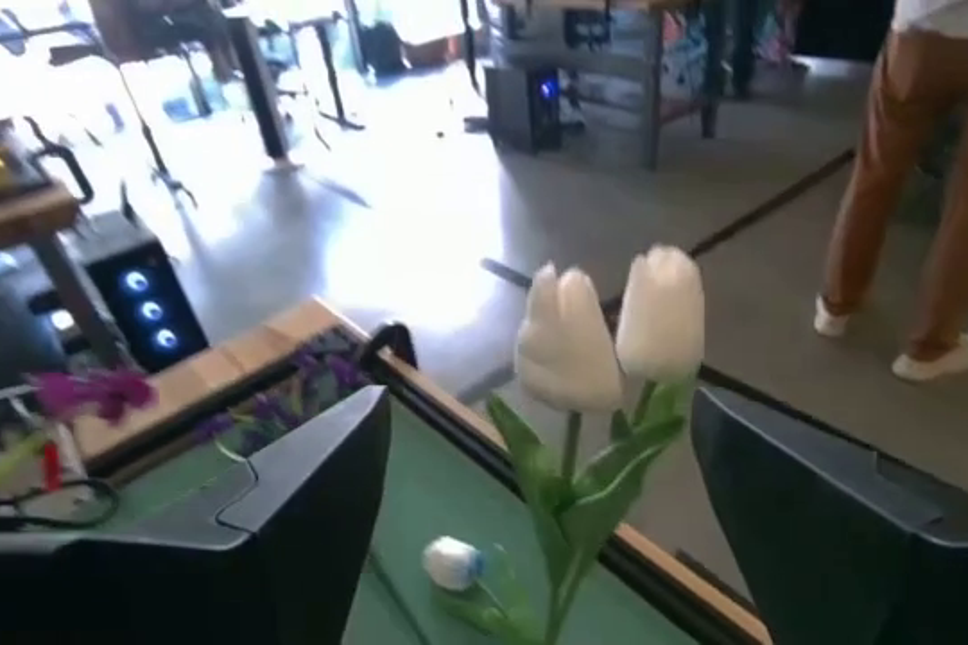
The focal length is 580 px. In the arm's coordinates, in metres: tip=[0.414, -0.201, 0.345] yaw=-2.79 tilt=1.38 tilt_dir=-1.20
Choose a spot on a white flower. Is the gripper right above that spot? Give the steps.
White flower: at (565, 352)
Spot straight below the gripper: below the image
Offset right in the image ≈ 0.005 m
Offset up in the image ≈ 0.052 m
Image right, in the arm's axes = (cos(yaw), sin(yaw)) = (cos(-2.79), sin(-2.79)) = (-0.939, -0.344)
Image up, in the arm's axes = (-sin(yaw), cos(yaw)) = (0.344, -0.939)
Move = offset right × image right + offset up × image up = 0.005 × (-0.939, -0.344) + 0.052 × (0.344, -0.939) = (0.013, -0.051) m
Target = tip + move = (0.414, -0.201) + (0.013, -0.051) = (0.427, -0.252) m
Length of the move = √(0.013² + (-0.051)²) = 0.053 m
Lined up (within 0.02 m)? 0.053 ≥ 0.02, so no
